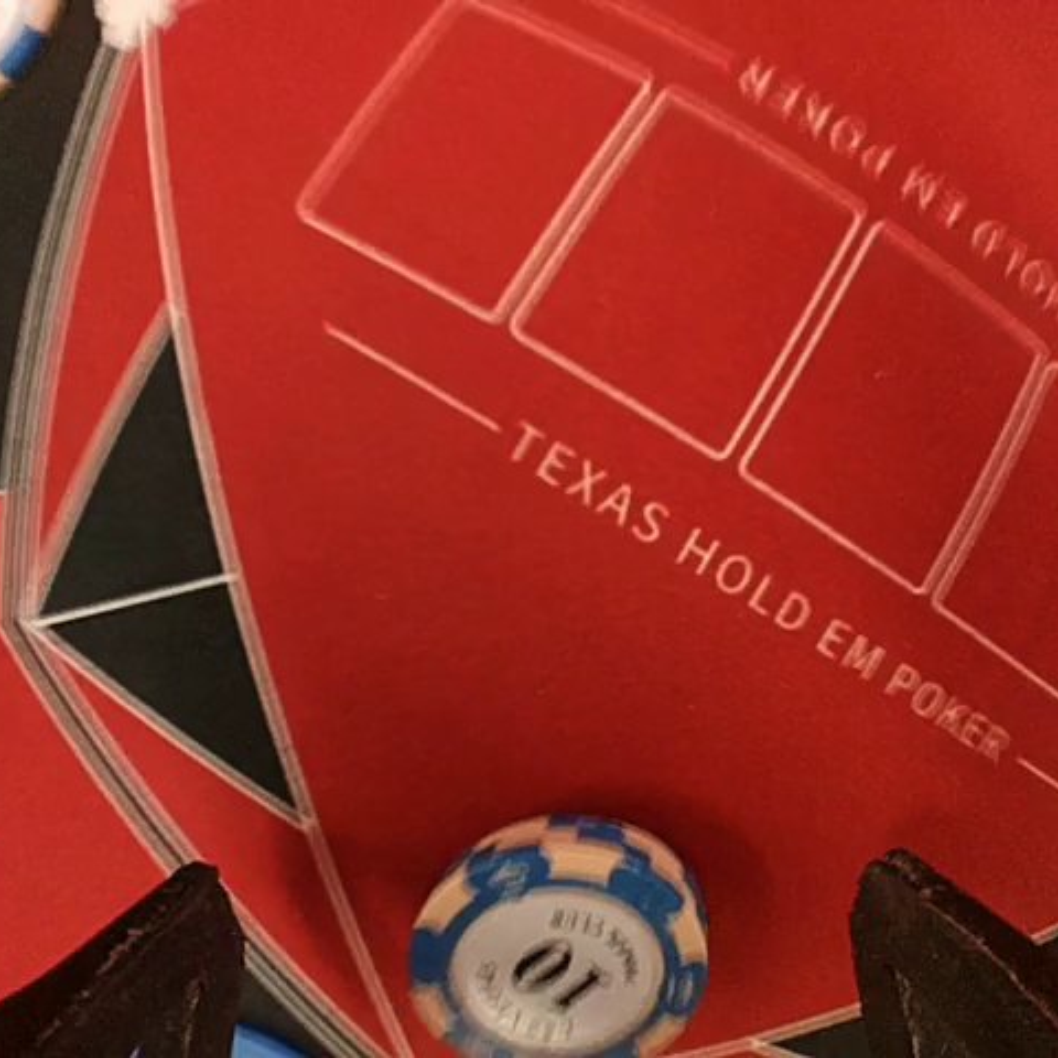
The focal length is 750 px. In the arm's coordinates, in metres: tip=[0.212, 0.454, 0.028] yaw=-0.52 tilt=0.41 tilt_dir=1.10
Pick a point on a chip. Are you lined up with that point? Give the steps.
Chip: pixel (560, 937)
Spot straight below the gripper: (546, 908)
Error right in the image: about 0.003 m
Error up in the image: about -0.001 m
Image right, in the arm's axes = (cos(yaw), sin(yaw)) = (cos(-0.52), sin(-0.52)) = (0.868, -0.497)
Image up, in the arm's axes = (-sin(yaw), cos(yaw)) = (0.497, 0.868)
Move = error right * image right + error up * image up = 0.003 * (0.868, -0.497) + (-0.001) * (0.497, 0.868) = (0.002, -0.002) m
Goal = tip + move = (0.212, 0.454) + (0.002, -0.002) = (0.214, 0.452) m
Distance to move = sqrt(0.002^2 + (-0.002)^2) = 0.003 m
Lined up (within 0.02 m)? 0.003 < 0.02, so yes
